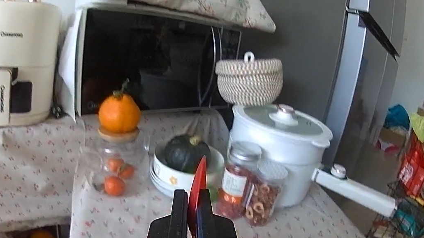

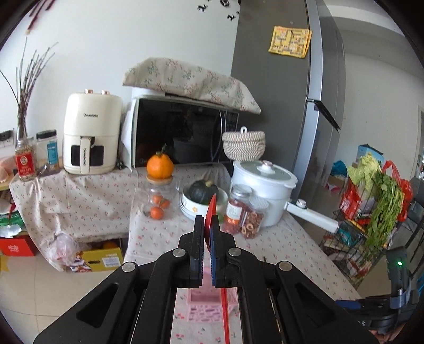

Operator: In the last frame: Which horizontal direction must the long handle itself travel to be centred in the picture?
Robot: right
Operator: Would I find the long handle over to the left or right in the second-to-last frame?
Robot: left
